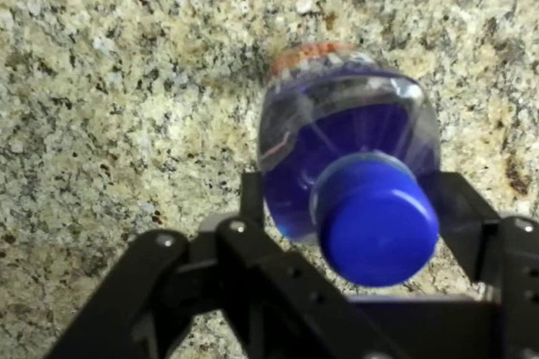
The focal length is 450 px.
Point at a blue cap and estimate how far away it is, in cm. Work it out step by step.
Location: (376, 221)
Edges: (361, 157), (391, 284)
Size in pixels = sqrt((391 - 361)**2 + (284 - 157)**2) = 130 px
Real size ~ 3.8 cm
Distance from the camera = focal length * real size / size in pixels = 450 * 3.8 / 130 = 13.2 cm
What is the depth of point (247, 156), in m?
0.297
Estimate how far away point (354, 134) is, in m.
0.148
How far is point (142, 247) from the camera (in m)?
0.112
